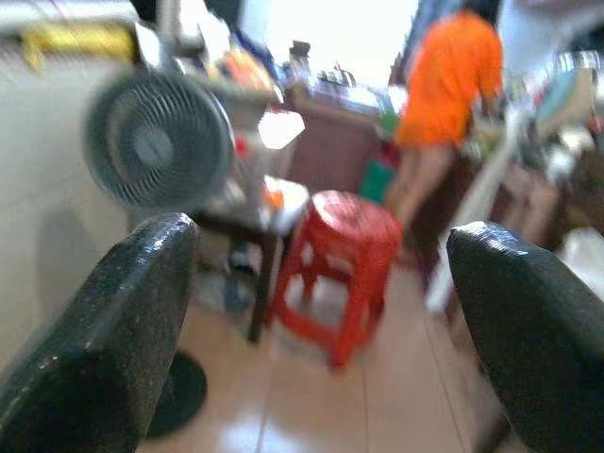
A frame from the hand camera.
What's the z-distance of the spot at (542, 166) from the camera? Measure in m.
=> It's roughly 1.121 m from the lens.
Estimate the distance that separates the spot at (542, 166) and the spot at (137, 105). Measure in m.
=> approx 1.095 m
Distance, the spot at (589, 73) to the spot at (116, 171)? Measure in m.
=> About 1.208 m apart.
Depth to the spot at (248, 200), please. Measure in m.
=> The camera is 0.949 m from the spot at (248, 200).
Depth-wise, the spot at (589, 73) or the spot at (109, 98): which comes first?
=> The spot at (109, 98).
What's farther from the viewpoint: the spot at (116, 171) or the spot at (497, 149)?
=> The spot at (497, 149) is farther.
